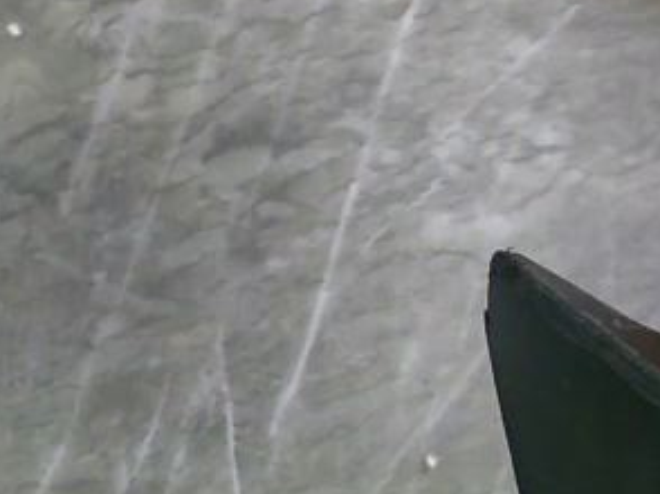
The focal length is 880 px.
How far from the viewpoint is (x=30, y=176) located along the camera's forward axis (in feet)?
0.881

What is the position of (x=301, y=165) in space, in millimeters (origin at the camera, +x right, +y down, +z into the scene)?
(-11, -30, 323)

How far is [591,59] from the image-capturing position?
399 mm

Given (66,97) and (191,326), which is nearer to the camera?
(66,97)

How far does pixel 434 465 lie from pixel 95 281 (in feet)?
0.580

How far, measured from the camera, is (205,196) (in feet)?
0.996

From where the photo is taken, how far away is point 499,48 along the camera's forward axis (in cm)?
36.7

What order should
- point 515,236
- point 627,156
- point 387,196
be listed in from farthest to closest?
point 627,156, point 515,236, point 387,196

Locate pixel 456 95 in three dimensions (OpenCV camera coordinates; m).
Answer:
(0.051, -0.062, 0.359)

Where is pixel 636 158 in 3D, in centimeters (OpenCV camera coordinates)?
(14.6, -4.3, 42.7)

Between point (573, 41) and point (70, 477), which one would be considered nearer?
point (70, 477)

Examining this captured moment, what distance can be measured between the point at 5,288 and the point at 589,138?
0.266 m

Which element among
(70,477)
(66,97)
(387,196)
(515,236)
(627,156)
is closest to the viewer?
(66,97)

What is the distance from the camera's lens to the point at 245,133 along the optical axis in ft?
1.011

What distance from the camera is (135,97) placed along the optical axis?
283mm

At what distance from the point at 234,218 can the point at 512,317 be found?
0.602ft

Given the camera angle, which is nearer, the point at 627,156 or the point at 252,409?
the point at 252,409

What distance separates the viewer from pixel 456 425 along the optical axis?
1.283 feet

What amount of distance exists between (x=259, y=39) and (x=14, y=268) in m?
0.114

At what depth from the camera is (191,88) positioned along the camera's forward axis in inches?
11.54

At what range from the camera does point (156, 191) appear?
0.293m

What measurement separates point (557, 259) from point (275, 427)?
0.156 meters

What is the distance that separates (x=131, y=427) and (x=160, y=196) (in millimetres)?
80
